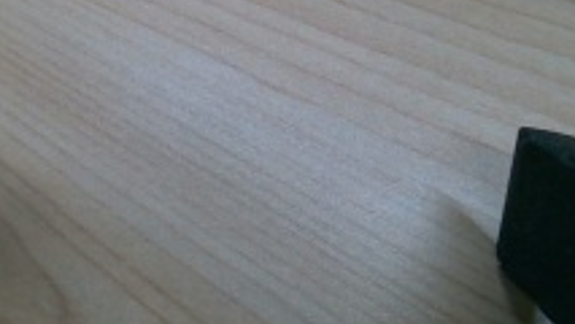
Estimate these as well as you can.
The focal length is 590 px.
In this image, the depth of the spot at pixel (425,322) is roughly 10 centimeters.
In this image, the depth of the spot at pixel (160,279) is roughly 10 centimeters.
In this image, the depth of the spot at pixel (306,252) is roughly 10 centimeters.
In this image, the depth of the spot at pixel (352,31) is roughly 12 centimeters.
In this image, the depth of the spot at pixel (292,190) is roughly 11 centimeters.
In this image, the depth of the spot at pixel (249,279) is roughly 10 centimeters.
